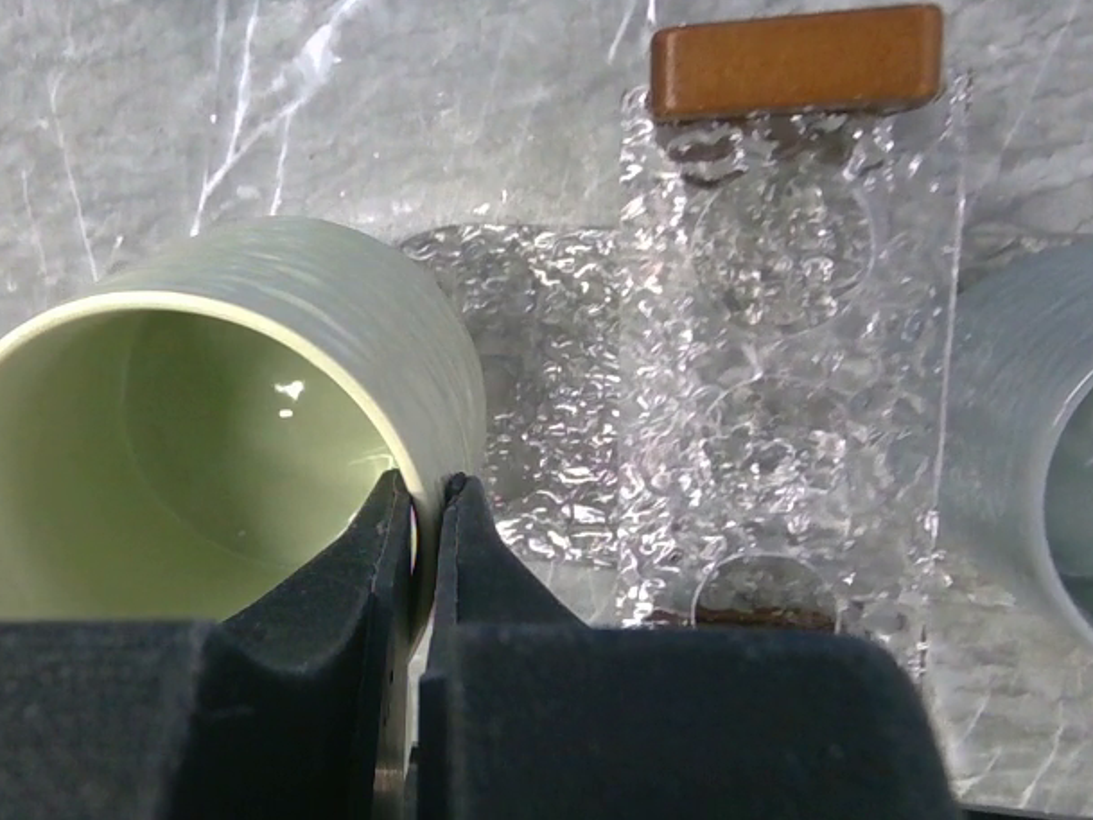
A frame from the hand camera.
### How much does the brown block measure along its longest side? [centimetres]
5.9cm

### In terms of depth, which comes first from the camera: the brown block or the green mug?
The brown block

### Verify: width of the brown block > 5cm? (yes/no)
No

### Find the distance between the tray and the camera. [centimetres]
18.6cm

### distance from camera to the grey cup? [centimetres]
23.3cm

